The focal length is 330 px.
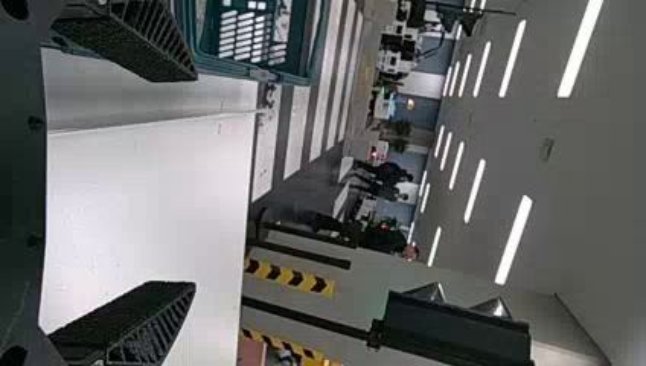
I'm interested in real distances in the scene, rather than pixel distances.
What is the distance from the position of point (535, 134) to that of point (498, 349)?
336.9 centimetres

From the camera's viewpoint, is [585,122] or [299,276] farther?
[585,122]

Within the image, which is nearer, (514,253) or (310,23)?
(310,23)

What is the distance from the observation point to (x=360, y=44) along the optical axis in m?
6.14

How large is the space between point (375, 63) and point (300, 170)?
4936 millimetres

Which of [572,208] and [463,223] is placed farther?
[463,223]

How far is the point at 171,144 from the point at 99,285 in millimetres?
194

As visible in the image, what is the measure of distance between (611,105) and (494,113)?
3525 mm

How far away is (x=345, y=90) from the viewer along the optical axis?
5.57 m

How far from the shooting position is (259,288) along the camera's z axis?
2760 mm

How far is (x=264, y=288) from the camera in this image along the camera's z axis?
2751 mm

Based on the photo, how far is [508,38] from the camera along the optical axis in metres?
6.27

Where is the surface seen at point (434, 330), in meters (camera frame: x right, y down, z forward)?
(0.580, 0.772, 1.705)

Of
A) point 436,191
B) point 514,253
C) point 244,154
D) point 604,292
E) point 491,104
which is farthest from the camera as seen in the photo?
point 436,191

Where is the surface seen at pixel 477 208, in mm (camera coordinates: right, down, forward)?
(2761, 476, 5887)

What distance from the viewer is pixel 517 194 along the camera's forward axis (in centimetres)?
427.6

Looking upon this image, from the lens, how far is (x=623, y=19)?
2850 millimetres

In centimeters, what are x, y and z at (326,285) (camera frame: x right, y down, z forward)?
(2.9, 80.6, 254.9)

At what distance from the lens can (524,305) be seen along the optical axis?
2.69 m

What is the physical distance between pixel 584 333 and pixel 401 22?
25.459ft

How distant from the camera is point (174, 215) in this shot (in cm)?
49.1

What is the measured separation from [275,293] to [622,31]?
371.8 cm

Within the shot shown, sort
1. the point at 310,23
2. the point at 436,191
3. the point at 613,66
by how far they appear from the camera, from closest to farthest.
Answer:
the point at 310,23 < the point at 613,66 < the point at 436,191
